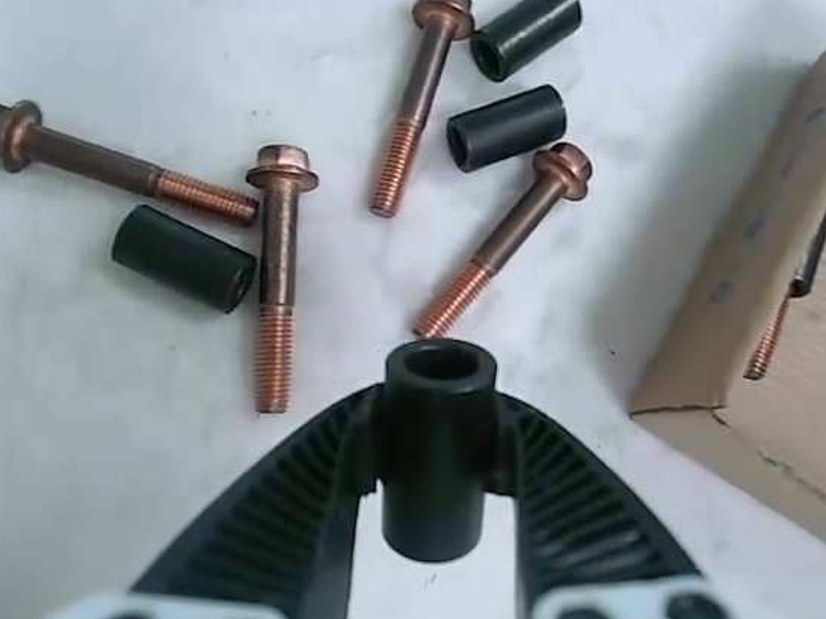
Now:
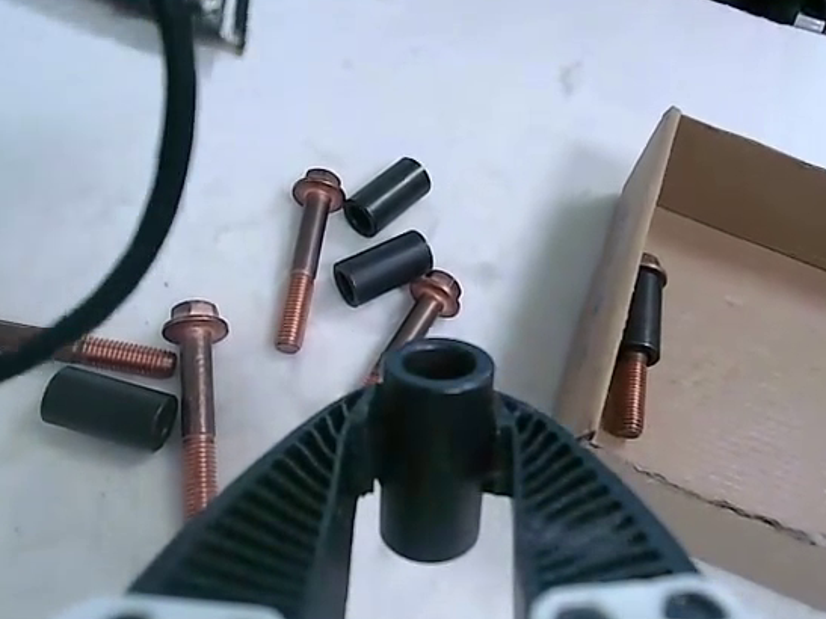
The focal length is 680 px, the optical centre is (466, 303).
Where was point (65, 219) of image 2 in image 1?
[143, 9]
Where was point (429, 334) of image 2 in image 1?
[545, 218]
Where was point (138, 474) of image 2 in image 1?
[210, 332]
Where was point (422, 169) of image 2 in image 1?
[574, 0]
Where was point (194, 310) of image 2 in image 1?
[283, 157]
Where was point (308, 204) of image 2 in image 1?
[429, 30]
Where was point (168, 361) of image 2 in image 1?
[249, 210]
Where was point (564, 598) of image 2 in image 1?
on the gripper
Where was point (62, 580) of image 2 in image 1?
[129, 435]
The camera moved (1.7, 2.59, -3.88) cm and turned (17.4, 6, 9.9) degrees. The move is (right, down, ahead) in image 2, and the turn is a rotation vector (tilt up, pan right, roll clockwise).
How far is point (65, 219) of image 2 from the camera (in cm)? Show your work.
In image 1: (143, 9)
Lens distortion: small
Corrected for the turn = (143, 9) rotated by (-17.4, -6, -9.9) degrees = (48, 285)
Shift in y = 285 - 219 = 66 px
Pixels from centre = 285 - 303 = -18 px
Depth = (focal length * move down - pixels from centre * move ahead) / shift = (680 * 2.59 - (-18) * (-3.88)) / 66 = (1761.2 - 69.84) / 66 = 1691.36 / 66 = 25.6 cm
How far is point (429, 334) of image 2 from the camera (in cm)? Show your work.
In image 1: (545, 218)
Lens distortion: small
Corrected for the turn = (545, 218) rotated by (-17.4, -6, -9.9) degrees = (476, 419)
Shift in y = 419 - 334 = 85 px
Pixels from centre = 419 - 303 = 116 px
Depth = (focal length * move down - pixels from centre * move ahead) / shift = (680 * 2.59 - 116 * (-3.88)) / 85 = (1761.2 - (-450.08)) / 85 = 2211.28 / 85 = 26.0 cm
